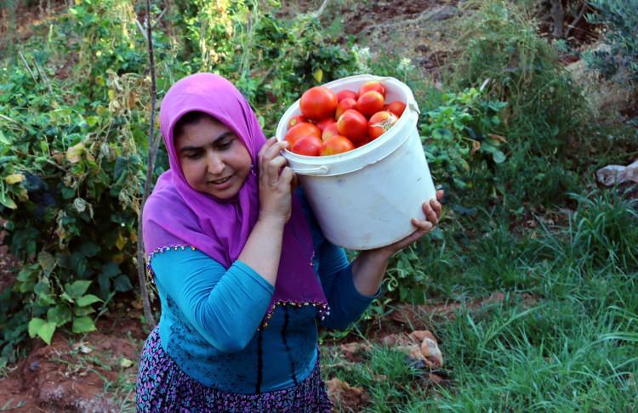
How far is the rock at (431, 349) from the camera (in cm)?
289.6
